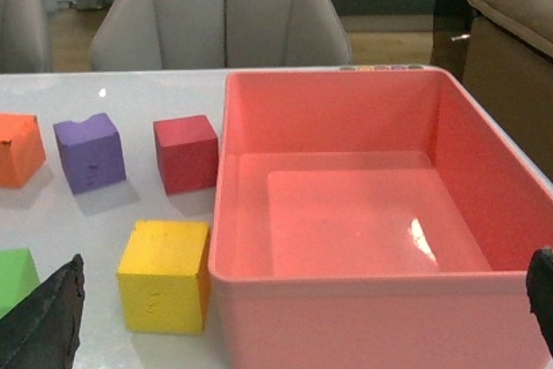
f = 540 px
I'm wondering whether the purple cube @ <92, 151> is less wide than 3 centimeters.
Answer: No
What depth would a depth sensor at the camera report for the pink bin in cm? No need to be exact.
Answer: It's roughly 52 centimeters from the lens.
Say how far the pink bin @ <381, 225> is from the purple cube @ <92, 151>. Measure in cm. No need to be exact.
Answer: Best guess: 30 centimeters.
